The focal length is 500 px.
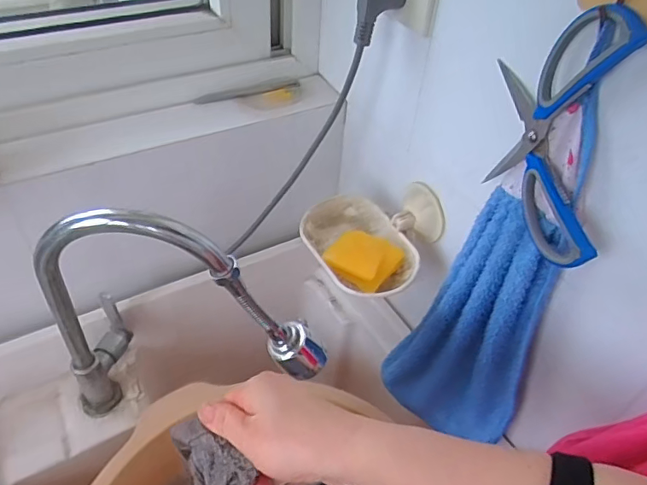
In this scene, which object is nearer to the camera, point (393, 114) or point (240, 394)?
point (240, 394)

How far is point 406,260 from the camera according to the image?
53.0 centimetres

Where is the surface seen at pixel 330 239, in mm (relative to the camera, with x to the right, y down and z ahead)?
(8, -3, 555)

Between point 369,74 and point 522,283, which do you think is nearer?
point 522,283

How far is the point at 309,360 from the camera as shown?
50.8 cm

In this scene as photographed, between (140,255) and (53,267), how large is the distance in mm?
180

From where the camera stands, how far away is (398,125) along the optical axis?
54.4 centimetres

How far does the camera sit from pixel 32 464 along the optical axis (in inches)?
20.68

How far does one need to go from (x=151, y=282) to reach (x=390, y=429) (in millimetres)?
402

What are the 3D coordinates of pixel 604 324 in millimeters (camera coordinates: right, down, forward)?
(223, 65, 400)

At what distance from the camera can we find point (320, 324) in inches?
28.63

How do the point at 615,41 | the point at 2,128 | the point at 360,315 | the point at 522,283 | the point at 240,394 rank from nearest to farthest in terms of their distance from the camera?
the point at 615,41 → the point at 240,394 → the point at 522,283 → the point at 2,128 → the point at 360,315

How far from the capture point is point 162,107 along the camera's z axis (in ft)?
1.89

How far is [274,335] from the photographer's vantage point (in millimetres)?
476

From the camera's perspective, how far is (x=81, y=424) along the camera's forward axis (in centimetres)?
56.1

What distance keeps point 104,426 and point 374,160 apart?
43.3cm

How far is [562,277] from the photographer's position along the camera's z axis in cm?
41.8

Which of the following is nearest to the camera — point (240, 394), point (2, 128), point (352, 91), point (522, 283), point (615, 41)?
point (615, 41)

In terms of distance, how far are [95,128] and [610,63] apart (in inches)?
18.99

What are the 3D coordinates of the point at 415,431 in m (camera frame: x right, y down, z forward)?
(0.056, 0.115, 0.308)

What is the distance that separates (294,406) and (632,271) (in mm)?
262

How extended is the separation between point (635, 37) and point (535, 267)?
186mm

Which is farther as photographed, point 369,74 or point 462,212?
point 369,74
